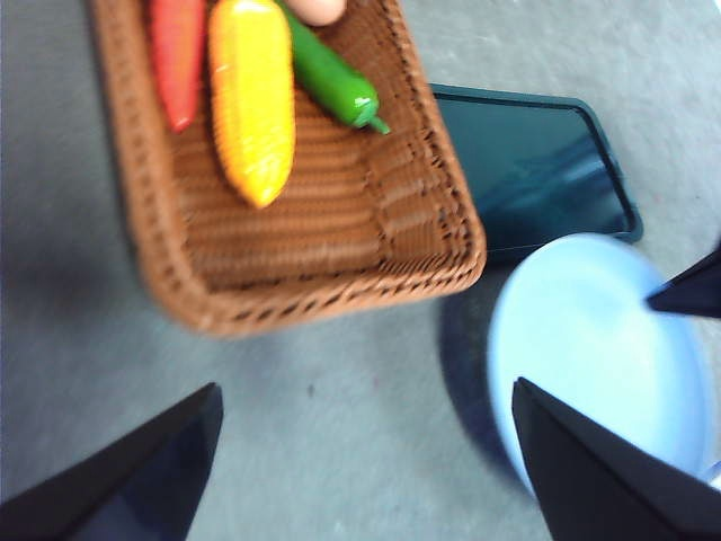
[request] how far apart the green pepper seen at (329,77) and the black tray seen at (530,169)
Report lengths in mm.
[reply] 219mm
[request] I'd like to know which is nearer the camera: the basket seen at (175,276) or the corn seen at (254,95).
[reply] The basket
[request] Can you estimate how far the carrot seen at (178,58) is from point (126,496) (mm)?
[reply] 276mm
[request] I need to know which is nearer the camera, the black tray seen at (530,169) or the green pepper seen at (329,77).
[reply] The green pepper
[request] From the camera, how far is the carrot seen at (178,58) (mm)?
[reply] 296mm
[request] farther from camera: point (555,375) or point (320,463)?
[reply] Point (555,375)
